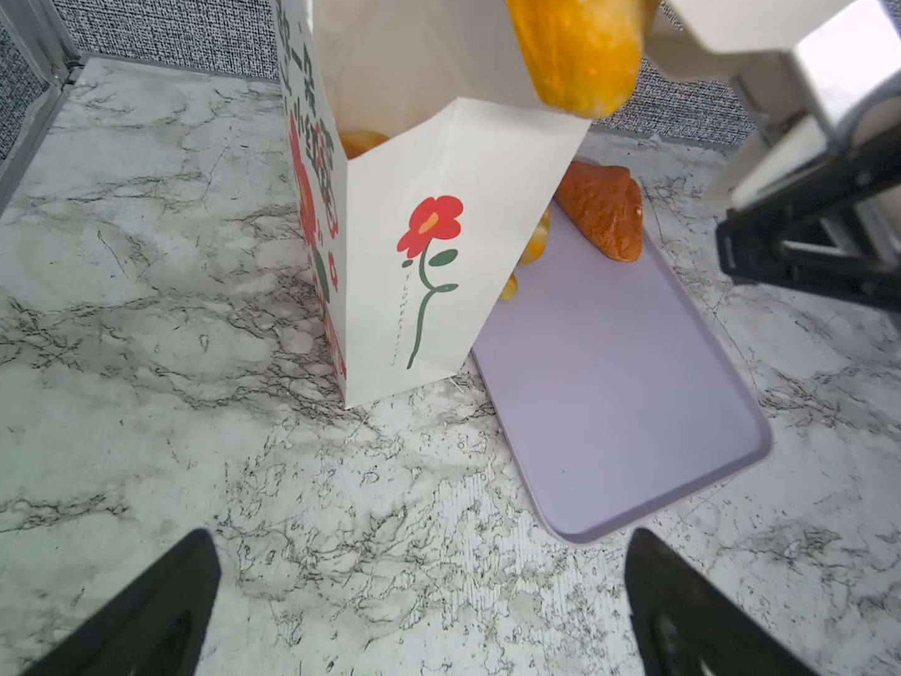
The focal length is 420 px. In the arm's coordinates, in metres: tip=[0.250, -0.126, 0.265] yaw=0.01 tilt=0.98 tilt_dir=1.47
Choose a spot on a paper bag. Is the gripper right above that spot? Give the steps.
Paper bag: at (426, 223)
Spot straight below the gripper: (354, 559)
Offset right in the picture ~ 0.014 m
Offset up in the picture ~ 0.130 m
Picture right, in the arm's axes = (cos(yaw), sin(yaw)) = (cos(0.01), sin(0.01)) = (1.000, 0.010)
Picture up, in the arm's axes = (-sin(yaw), cos(yaw)) = (-0.010, 1.000)
Move = offset right * picture right + offset up * picture up = 0.014 * (1.000, 0.010) + 0.130 * (-0.010, 1.000) = (0.013, 0.130) m
Target = tip + move = (0.250, -0.126) + (0.013, 0.130) = (0.263, 0.004) m
Distance to move = sqrt(0.013**2 + 0.130**2) = 0.131 m
Lined up (within 0.02 m)? 0.131 >= 0.02, so no
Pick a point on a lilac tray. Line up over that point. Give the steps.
Lilac tray: at (625, 404)
Spot straight below the gripper: (354, 559)
Offset right in the picture ~ 0.255 m
Offset up in the picture ~ 0.122 m
Picture right, in the arm's axes = (cos(yaw), sin(yaw)) = (cos(0.01), sin(0.01)) = (1.000, 0.010)
Picture up, in the arm's axes = (-sin(yaw), cos(yaw)) = (-0.010, 1.000)
Move = offset right * picture right + offset up * picture up = 0.255 * (1.000, 0.010) + 0.122 * (-0.010, 1.000) = (0.254, 0.125) m
Target = tip + move = (0.250, -0.126) + (0.254, 0.125) = (0.504, -0.001) m
Distance to move = sqrt(0.254**2 + 0.125**2) = 0.283 m
Lined up before moving (within 0.02 m)? 0.283 >= 0.02, so no
